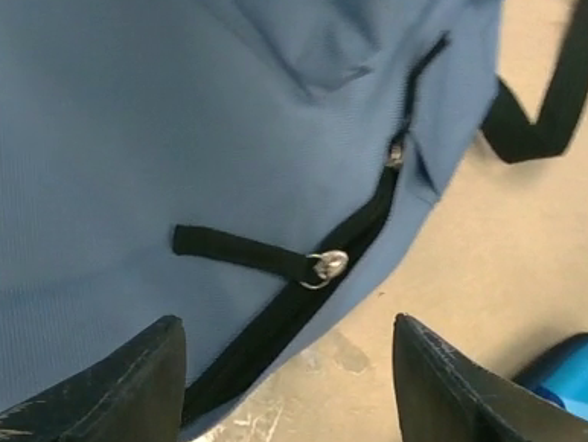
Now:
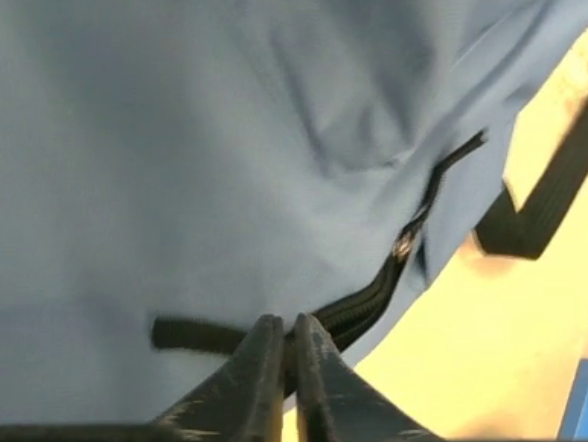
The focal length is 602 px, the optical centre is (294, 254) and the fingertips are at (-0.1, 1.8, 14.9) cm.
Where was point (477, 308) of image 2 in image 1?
[506, 216]
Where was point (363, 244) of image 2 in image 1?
[356, 161]
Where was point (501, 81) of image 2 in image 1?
out of view
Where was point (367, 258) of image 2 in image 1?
[363, 173]
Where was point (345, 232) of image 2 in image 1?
[337, 153]
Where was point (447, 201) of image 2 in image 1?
[433, 108]
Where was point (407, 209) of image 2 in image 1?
[392, 120]
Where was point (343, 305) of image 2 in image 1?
[351, 223]
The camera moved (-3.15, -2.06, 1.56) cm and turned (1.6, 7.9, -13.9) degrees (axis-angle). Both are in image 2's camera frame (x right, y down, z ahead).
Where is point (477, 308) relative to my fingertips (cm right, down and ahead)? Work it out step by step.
In image 1: (506, 216)
Lens distortion: small
Without the rotation = (506, 216) rotated by (-1.6, -7.9, 13.9) degrees = (418, 274)
Parallax in x = 418 - 477 = -59 px
Pixels from centre = 418 - 294 = 124 px
Depth = (focal length * move right - pixels from centre * move ahead) / parallax = (602 * (-3.15) - 124 * 1.56) / (-59) = (-1896.3 - 193.44) / (-59) = -2089.74 / (-59) = 35.4 cm
Right of the camera = (x - centre x) * depth / focal length = (477 - 294) * 35.4 / 602 = 10.8 cm
Down from the camera = (y - centre y) * depth / focal length = (308 - 254) * 35.4 / 602 = 3.2 cm
From the fingertips = (right, down, depth) - fingertips = (10.8, 3.2, 35.4) - (-0.1, 1.8, 14.9) = (10.9, 1.4, 20.5) cm
Between the fingers? no
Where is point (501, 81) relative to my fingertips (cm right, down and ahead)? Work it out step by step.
In image 1: out of view, so can't triangulate
Estimated depth: about 25.0 cm
Right of the camera: about 8.7 cm
Down from the camera: about -7.3 cm
From the fingertips = (right, down, depth) - fingertips = (8.7, -7.3, 25.0) - (-0.1, 1.8, 14.9) = (8.8, -9.1, 10.1) cm
Between the fingers? no
